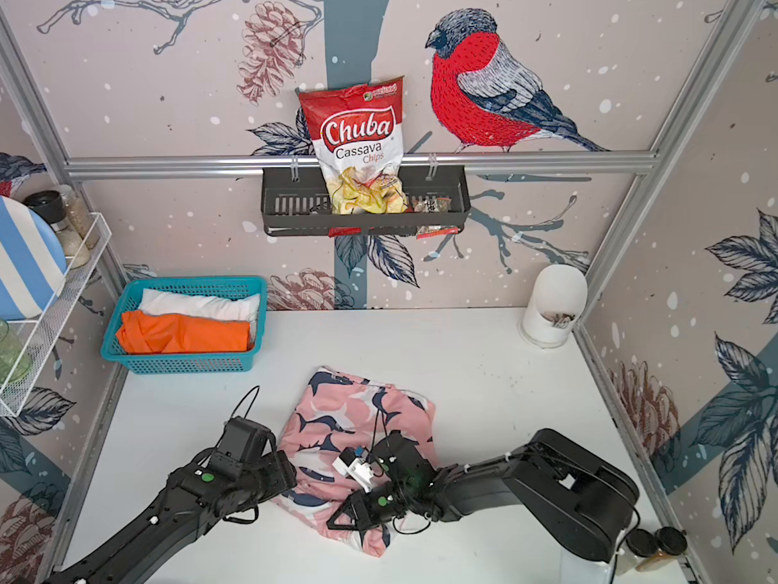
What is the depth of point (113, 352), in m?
1.063
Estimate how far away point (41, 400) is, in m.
0.913
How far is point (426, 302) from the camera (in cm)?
126.1
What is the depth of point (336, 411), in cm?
103.1
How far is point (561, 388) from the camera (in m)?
1.097
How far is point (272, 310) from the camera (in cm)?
127.6
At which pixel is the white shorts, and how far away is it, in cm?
(245, 310), 113.9 cm
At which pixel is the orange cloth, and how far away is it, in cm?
(138, 331), 108.1 cm
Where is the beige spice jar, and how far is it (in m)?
(78, 214), 0.865 m
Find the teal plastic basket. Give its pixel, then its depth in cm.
(198, 324), 111.8 cm
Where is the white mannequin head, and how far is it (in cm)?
(560, 289), 110.0 cm
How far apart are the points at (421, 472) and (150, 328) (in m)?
0.711
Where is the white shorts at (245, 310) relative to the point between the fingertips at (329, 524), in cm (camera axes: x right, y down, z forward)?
-20.7, -42.1, 27.3
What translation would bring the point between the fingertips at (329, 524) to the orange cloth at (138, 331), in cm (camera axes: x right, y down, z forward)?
-44.6, -36.7, 21.5
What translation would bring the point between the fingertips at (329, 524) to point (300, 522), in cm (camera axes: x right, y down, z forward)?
-5.4, -0.1, 0.8
